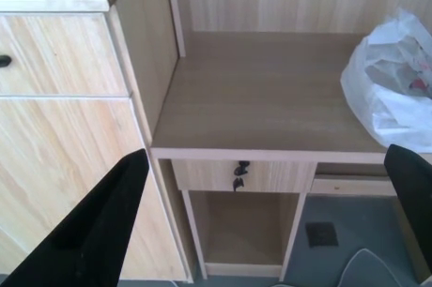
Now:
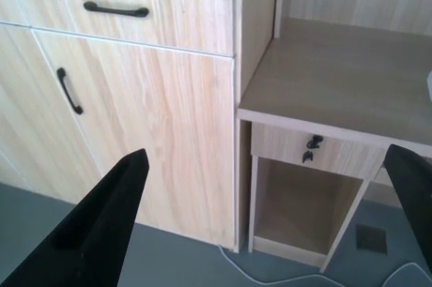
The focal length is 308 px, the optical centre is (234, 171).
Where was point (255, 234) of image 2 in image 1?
[206, 260]
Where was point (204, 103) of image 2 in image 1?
[111, 148]
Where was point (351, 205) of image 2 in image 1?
[294, 217]
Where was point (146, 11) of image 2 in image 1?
[7, 60]
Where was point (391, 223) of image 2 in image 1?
[336, 214]
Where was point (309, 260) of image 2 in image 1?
[266, 272]
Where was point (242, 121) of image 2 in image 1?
[160, 160]
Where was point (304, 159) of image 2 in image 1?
[236, 186]
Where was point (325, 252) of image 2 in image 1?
[280, 262]
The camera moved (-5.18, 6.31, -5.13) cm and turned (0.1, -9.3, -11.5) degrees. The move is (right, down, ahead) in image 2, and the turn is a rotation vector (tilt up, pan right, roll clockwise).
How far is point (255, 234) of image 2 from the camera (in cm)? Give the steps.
In image 1: (206, 260)
Lens distortion: small
Corrected for the turn = (206, 260) rotated by (-0.1, 9.3, 11.5) degrees = (239, 258)
Disparity in y = 258 - 234 = 24 px
Pixels from centre = 258 - 171 = 87 px
Depth = (focal length * move down - pixels from centre * move ahead) / disparity = (308 * 6.31 - 87 * (-5.13)) / 24 = (1943.48 - (-446.31)) / 24 = 2389.79 / 24 = 99.6 cm
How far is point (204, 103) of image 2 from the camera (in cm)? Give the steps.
In image 1: (111, 148)
Lens distortion: small
Corrected for the turn = (111, 148) rotated by (-0.1, 9.3, 11.5) degrees = (172, 132)
Disparity in x = 172 - 204 = -32 px
Pixels from centre = 172 - 234 = -62 px
Depth = (focal length * move right - pixels from centre * move ahead) / disparity = (308 * (-5.18) - (-62) * (-5.13)) / (-32) = (-1595.44 - 318.06) / (-32) = -1913.5 / (-32) = 59.8 cm
